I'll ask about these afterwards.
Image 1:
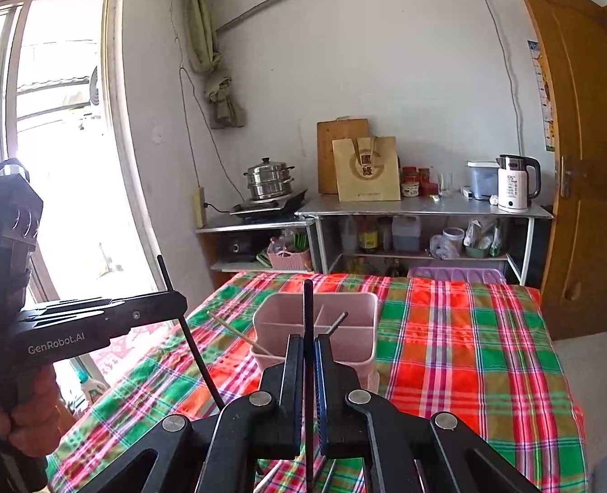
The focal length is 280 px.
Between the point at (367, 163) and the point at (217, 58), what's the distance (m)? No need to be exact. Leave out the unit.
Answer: 1.2
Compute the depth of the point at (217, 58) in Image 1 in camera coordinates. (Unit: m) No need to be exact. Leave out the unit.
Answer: 1.4
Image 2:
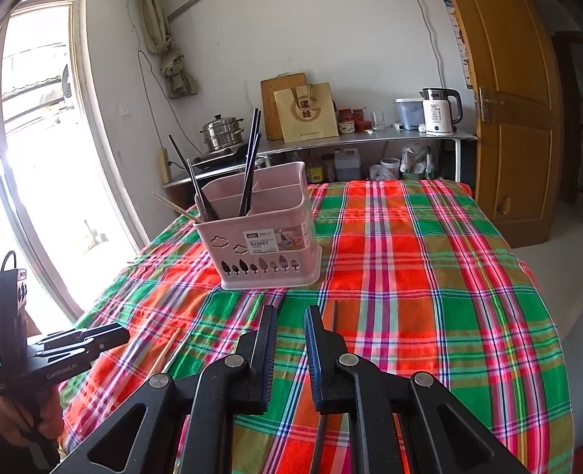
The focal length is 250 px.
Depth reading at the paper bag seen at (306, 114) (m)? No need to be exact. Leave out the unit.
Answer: 1.2
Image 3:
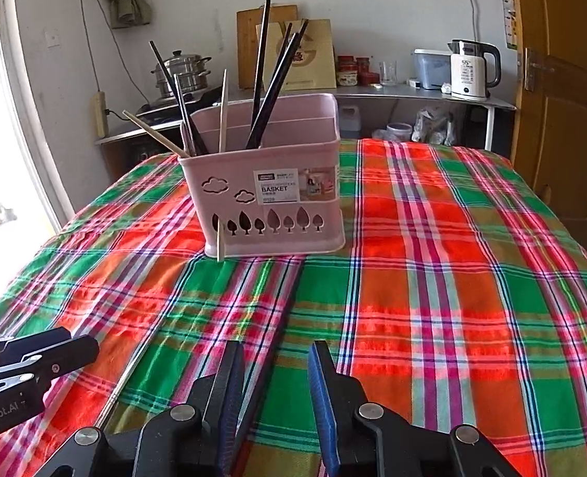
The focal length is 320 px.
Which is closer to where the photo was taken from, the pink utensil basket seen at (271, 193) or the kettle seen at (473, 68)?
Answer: pink utensil basket
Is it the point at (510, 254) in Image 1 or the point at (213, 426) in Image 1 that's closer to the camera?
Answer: point at (213, 426) in Image 1
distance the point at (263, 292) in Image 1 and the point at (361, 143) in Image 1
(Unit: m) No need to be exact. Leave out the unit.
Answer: 0.9
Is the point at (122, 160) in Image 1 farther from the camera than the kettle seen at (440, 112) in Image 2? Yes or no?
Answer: Yes
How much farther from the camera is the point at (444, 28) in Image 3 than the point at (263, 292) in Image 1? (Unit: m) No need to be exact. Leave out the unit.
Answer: 0.5
